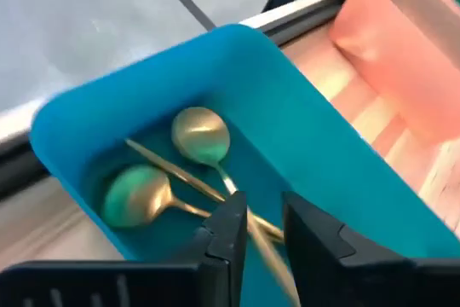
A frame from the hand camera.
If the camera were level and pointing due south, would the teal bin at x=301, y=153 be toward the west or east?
west
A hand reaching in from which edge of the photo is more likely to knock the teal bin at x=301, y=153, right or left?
right
